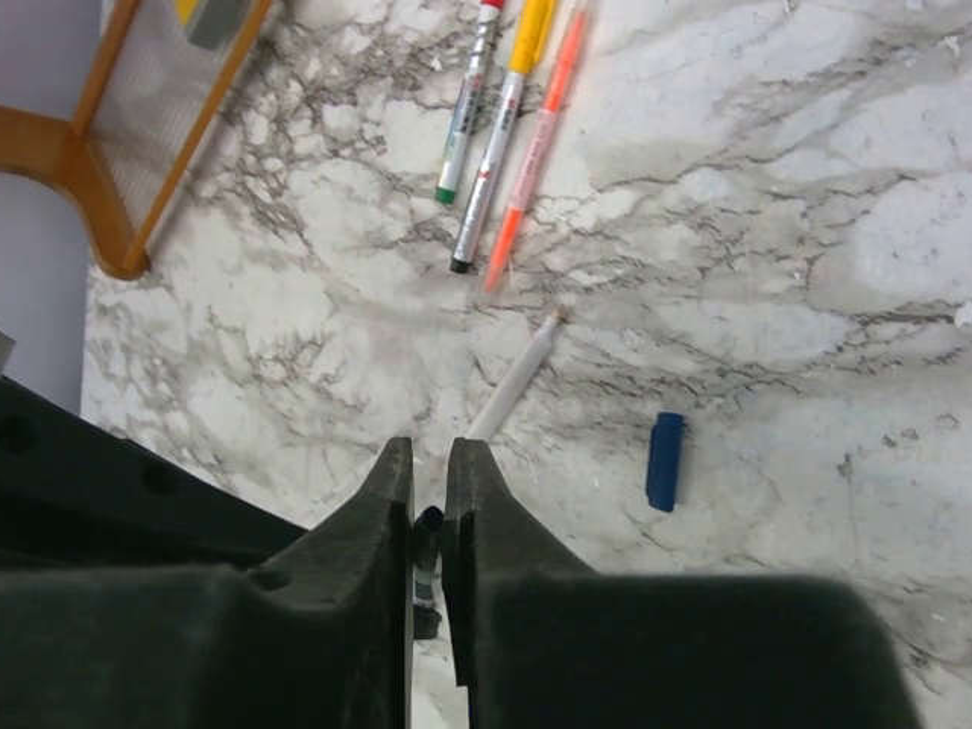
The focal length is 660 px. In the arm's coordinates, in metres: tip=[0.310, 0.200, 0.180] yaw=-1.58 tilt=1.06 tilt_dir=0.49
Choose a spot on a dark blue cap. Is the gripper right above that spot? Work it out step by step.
Dark blue cap: at (669, 426)
Where the gripper would land: (707, 410)
Gap right in the picture ≈ -0.014 m
Gap up in the picture ≈ -0.007 m
Picture right, in the arm's axes = (cos(yaw), sin(yaw)) = (cos(-1.58), sin(-1.58)) = (-0.009, -1.000)
Picture up, in the arm's axes = (-sin(yaw), cos(yaw)) = (1.000, -0.009)
Move = gap right × picture right + gap up × picture up = -0.014 × (-0.009, -1.000) + (-0.007) × (1.000, -0.009) = (-0.007, 0.014) m
New position = tip + move = (0.310, 0.200) + (-0.007, 0.014) = (0.303, 0.214) m
Distance to move = √((-0.007)² + 0.014²) = 0.016 m
Lined up (within 0.02 m)? 0.016 < 0.02, so yes
